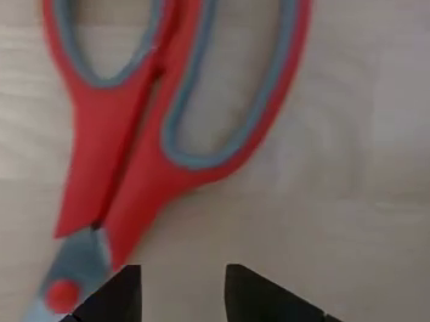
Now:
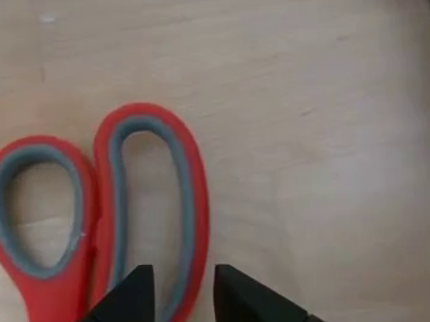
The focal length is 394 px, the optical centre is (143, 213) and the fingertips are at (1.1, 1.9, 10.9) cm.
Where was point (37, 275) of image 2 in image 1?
[93, 83]
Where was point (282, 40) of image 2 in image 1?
out of view
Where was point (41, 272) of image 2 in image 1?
[98, 82]
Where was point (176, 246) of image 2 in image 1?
[250, 92]
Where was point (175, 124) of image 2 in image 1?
out of view
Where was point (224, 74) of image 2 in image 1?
out of view
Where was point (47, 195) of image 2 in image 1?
out of view
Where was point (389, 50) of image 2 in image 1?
out of view
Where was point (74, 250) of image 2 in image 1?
[139, 65]
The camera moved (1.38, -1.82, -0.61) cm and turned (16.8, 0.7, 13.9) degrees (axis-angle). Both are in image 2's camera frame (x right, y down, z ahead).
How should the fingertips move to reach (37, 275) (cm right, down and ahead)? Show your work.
Same point in image 1: (93, 83)
Lens distortion: small
With the camera's turn undone = (93, 83) rotated by (-16.8, -0.7, -13.9) degrees = (76, 217)
Parallax in y = 217 − 275 = -58 px
Pixels from centre = 217 − 213 = 4 px
Depth = (focal length × move down − pixels from centre × move ahead) ÷ parallax = (394 × (-1.82) − 4 × (-0.61)) ÷ (-58) = (-717.08 − (-2.44)) ÷ (-58) = -714.64 ÷ (-58) = 12.3 cm
Right of the camera = (x − centre x) × depth ÷ focal length = (37 − 143) × 12.3 ÷ 394 = -3.3 cm
Down from the camera = (y − centre y) × depth ÷ focal length = (275 − 213) × 12.3 ÷ 394 = 1.9 cm
From the fingertips = (right, down, depth) − fingertips = (-3.3, 1.9, 12.3) − (1.1, 1.9, 10.9) = (-4.4, 0.0, 1.4) cm
Between the fingers? maybe
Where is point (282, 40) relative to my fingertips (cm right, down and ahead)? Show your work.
Same point in image 1: out of view, so can't triangulate
Estimated depth ≈ 13.7 cm
Right of the camera = (x − centre x) × depth ÷ focal length = (282 − 143) × 13.7 ÷ 394 = 4.8 cm
Down from the camera = (y − centre y) × depth ÷ focal length = (40 − 213) × 13.7 ÷ 394 = -6.0 cm
From the fingertips = (right, down, depth) − fingertips = (4.8, -6.0, 13.7) − (1.1, 1.9, 10.9) = (3.7, -7.9, 2.8) cm
Between the fingers? no
